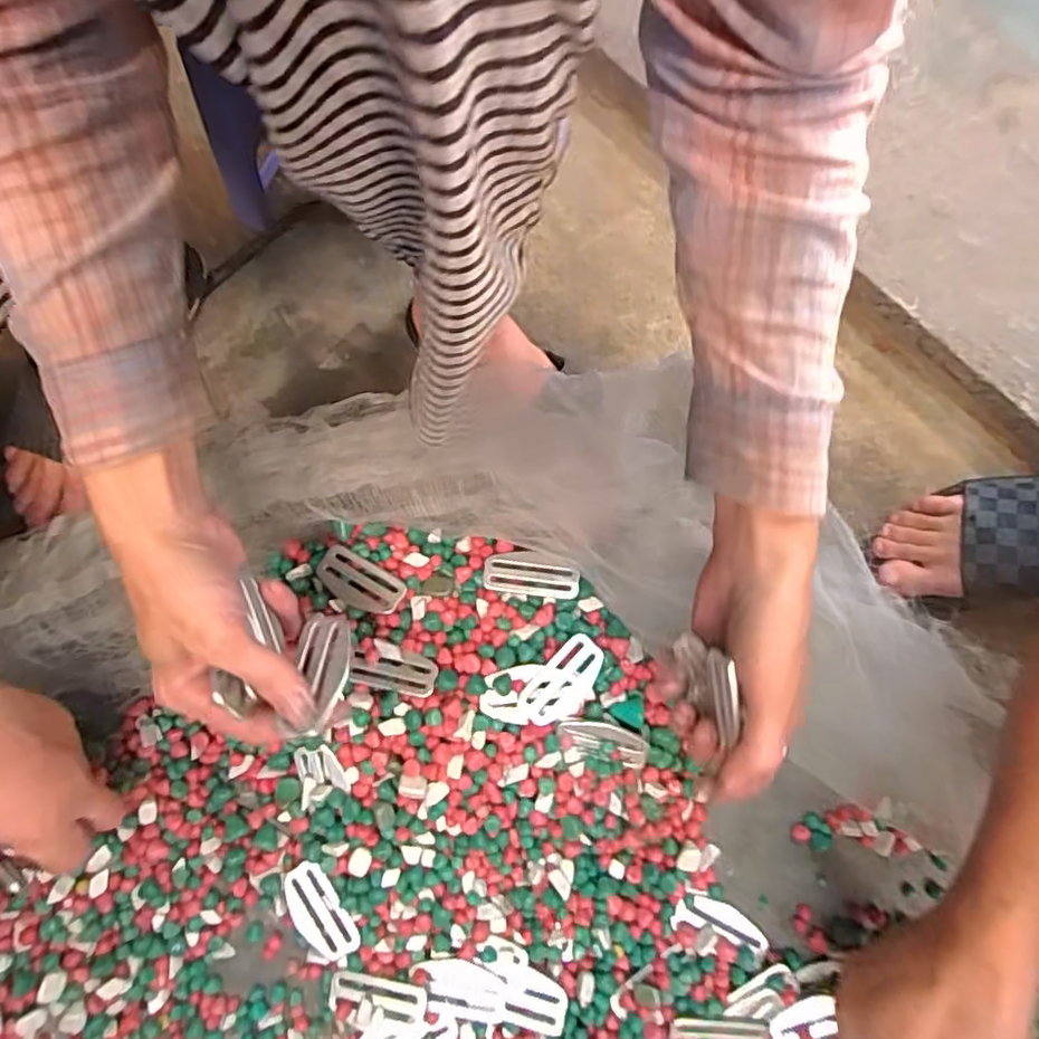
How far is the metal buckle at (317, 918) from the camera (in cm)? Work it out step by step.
Edges: (292, 869), (345, 958)
True size ≈ 6.3 cm
Apparent size = sqrt((345 - 292)^2 + (958 - 869)^2) = 104 px
Focal length ≈ 680 px
Depth = focal length * true size / apparent size = 680 * 6.3 / 104 = 41.2 cm
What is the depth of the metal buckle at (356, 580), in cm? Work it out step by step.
Edges: (320, 562), (398, 606)
True size ≈ 5.7 cm
Apparent size = sqrt((398 - 320)^2 + (606 - 562)^2) = 90 px
Depth = focal length * true size / apparent size = 680 * 5.7 / 90 = 43.1 cm
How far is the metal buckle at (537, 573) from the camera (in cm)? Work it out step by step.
Edges: (483, 569), (579, 579)
True size ≈ 6.2 cm
Apparent size = sqrt((579 - 483)^2 + (579 - 569)^2) = 97 px
Depth = focal length * true size / apparent size = 680 * 6.2 / 97 = 43.5 cm
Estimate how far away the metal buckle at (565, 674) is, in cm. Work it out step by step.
Edges: (600, 648), (528, 720)
True size ≈ 6.1 cm
Apparent size = sqrt((600 - 528)^2 + (720 - 648)^2) = 102 px
Depth = focal length * true size / apparent size = 680 * 6.1 / 102 = 40.7 cm
